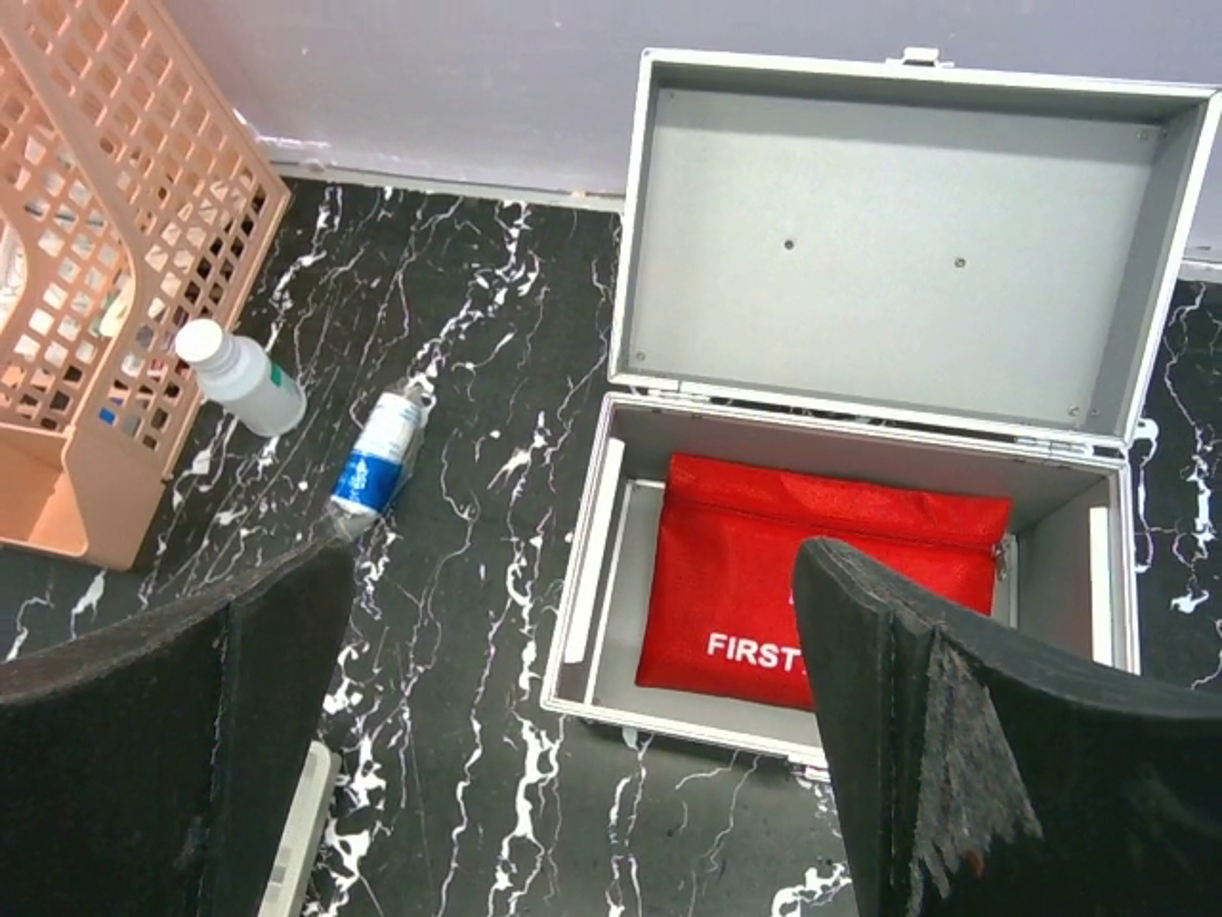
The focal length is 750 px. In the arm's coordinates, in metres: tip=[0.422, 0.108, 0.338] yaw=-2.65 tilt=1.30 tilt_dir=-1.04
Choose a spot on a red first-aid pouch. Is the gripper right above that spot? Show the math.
Red first-aid pouch: pixel (736, 520)
Where the gripper would land: (652, 710)
Offset right in the picture ≈ 0.052 m
Offset up in the picture ≈ 0.096 m
Picture right, in the arm's axes = (cos(yaw), sin(yaw)) = (cos(-2.65), sin(-2.65)) = (-0.882, -0.472)
Picture up, in the arm's axes = (-sin(yaw), cos(yaw)) = (0.472, -0.882)
Move = offset right × picture right + offset up × picture up = 0.052 × (-0.882, -0.472) + 0.096 × (0.472, -0.882) = (-0.001, -0.109) m
Target = tip + move = (0.422, 0.108) + (-0.001, -0.109) = (0.421, -0.001) m
Length of the move = √((-0.001)² + (-0.109)²) = 0.109 m
Lined up (within 0.02 m)? 0.109 ≥ 0.02, so no
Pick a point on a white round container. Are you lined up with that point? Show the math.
White round container: pixel (239, 377)
Where the gripper would land: (652, 710)
Offset right in the picture ≈ -0.247 m
Offset up in the picture ≈ 0.195 m
Picture right, in the arm's axes = (cos(yaw), sin(yaw)) = (cos(-2.65), sin(-2.65)) = (-0.882, -0.472)
Picture up, in the arm's axes = (-sin(yaw), cos(yaw)) = (0.472, -0.882)
Move = offset right × picture right + offset up × picture up = -0.247 × (-0.882, -0.472) + 0.195 × (0.472, -0.882) = (0.310, -0.055) m
Target = tip + move = (0.422, 0.108) + (0.310, -0.055) = (0.732, 0.053) m
Length of the move = √(0.310² + (-0.055)²) = 0.315 m
Lined up (within 0.02 m)? 0.315 ≥ 0.02, so no
